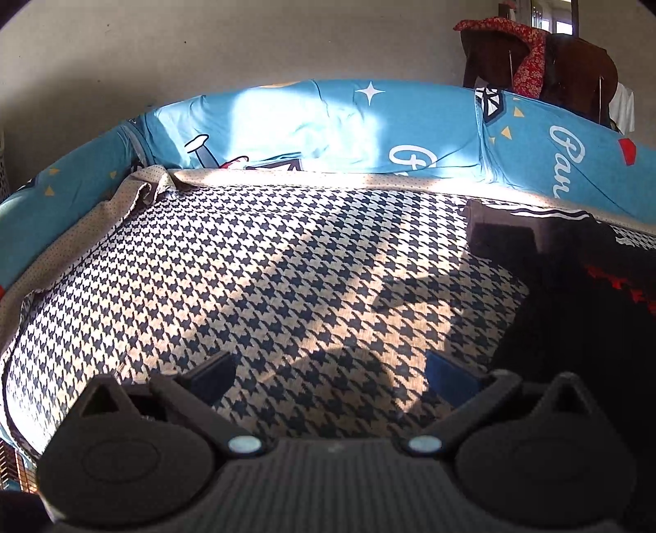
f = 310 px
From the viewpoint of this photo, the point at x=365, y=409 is 222 mm away.
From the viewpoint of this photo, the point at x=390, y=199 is 439 mm away.
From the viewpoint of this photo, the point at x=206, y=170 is 513 mm away.
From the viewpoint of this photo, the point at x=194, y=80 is 651 mm away.
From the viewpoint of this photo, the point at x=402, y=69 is 1048 mm away.
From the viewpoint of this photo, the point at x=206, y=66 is 646 mm away.
